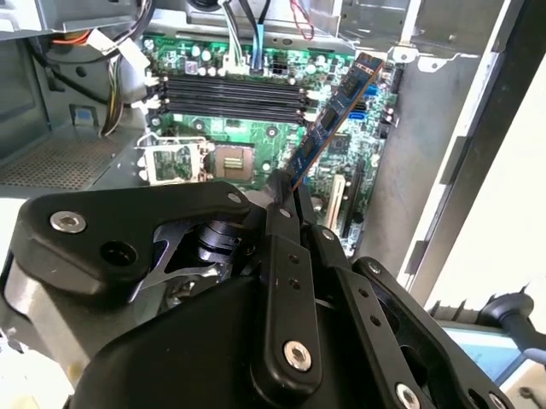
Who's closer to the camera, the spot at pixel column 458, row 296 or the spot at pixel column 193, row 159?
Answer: spot at pixel column 193, row 159
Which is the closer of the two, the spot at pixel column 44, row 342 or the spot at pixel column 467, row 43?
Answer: spot at pixel column 44, row 342
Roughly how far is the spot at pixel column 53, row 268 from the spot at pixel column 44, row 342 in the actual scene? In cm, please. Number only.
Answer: 1.5
